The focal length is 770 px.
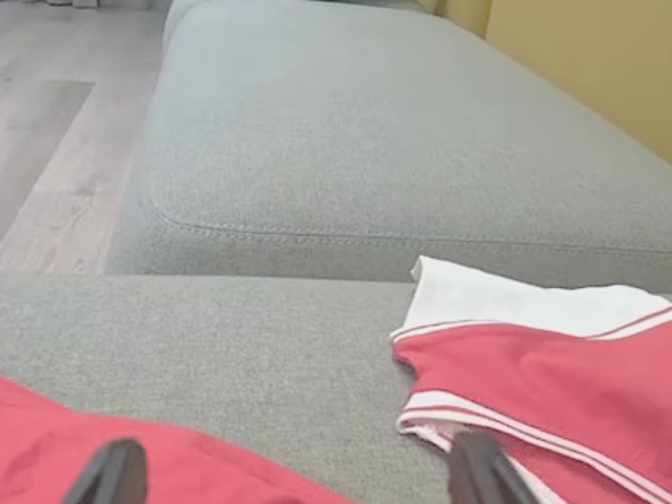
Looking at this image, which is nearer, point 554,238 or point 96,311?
point 96,311

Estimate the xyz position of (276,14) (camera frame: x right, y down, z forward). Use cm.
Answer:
(-10.0, -38.2, 134.6)

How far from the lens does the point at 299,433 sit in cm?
28.7

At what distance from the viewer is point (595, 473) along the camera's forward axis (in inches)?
10.91

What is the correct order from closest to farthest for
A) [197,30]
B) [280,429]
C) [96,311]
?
1. [280,429]
2. [96,311]
3. [197,30]

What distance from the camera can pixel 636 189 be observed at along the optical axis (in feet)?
2.35

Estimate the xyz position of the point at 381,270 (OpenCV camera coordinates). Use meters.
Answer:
(0.036, 0.015, 0.620)

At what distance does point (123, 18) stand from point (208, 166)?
293.2 centimetres

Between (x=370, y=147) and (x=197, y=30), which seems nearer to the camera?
(x=370, y=147)

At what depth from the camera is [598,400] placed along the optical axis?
0.30 meters

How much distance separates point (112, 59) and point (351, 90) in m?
1.96

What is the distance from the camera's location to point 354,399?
1.032 feet

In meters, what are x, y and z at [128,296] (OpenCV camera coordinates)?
(-0.110, 0.024, 0.405)

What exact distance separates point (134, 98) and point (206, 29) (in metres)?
1.04

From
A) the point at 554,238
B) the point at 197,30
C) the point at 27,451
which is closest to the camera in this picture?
the point at 27,451

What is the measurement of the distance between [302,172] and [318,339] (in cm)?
31.2

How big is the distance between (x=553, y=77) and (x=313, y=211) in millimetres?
778

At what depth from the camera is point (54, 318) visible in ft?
1.20

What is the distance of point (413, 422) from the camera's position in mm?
295

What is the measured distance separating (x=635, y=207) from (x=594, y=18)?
0.56m

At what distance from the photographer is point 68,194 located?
4.946 feet

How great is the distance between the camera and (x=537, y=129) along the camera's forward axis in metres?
0.82
